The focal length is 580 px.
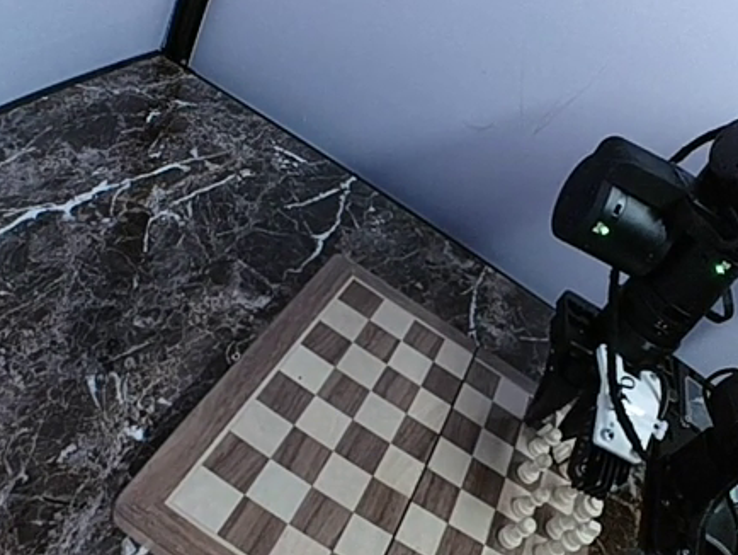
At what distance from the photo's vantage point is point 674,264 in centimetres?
32.8

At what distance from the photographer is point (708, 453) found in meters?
0.449

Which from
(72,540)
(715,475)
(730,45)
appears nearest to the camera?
(72,540)

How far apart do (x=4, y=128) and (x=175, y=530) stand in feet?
1.328

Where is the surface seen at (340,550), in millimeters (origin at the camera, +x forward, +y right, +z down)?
(311, -18, 156)

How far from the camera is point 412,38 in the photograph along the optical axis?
2.002ft

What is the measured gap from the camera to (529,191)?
638 mm

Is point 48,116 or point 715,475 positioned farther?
point 48,116

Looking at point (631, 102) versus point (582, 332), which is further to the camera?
point (631, 102)

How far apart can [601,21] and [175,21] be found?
522 mm

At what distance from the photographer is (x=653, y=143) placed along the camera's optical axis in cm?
55.4

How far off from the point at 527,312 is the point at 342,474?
0.323 meters

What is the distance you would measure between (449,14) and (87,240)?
42.7cm

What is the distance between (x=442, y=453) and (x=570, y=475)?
0.094 metres

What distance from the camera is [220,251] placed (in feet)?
1.562

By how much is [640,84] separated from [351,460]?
0.462m

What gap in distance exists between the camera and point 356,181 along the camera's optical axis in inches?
25.05

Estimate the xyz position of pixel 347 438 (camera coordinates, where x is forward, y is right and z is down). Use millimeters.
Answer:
(369, -14, 104)

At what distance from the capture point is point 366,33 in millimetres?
629

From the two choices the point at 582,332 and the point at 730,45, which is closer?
the point at 582,332

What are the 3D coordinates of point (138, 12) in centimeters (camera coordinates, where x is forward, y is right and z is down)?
(61.7, -27.9, -31.6)

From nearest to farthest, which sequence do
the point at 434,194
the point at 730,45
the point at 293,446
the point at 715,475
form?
1. the point at 293,446
2. the point at 715,475
3. the point at 730,45
4. the point at 434,194

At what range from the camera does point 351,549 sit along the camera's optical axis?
31.3cm
